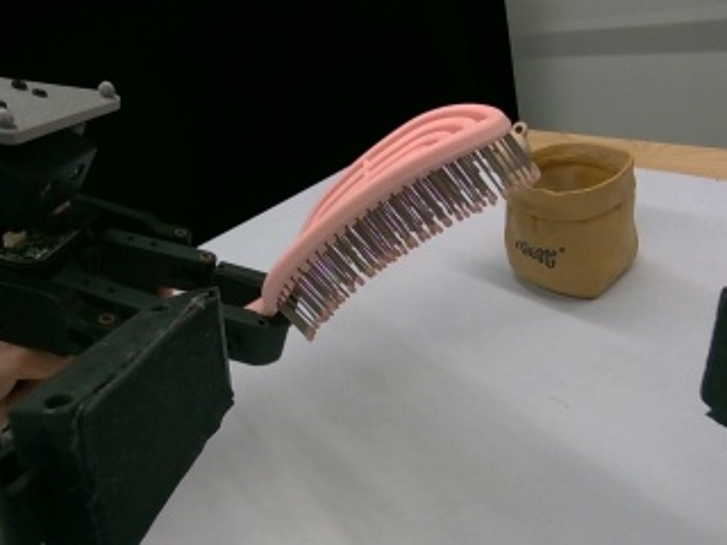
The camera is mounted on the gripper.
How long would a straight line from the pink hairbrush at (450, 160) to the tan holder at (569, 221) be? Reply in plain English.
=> That's roughly 13.9 cm.
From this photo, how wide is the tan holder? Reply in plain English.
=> Around 7.5 cm, I'd say.
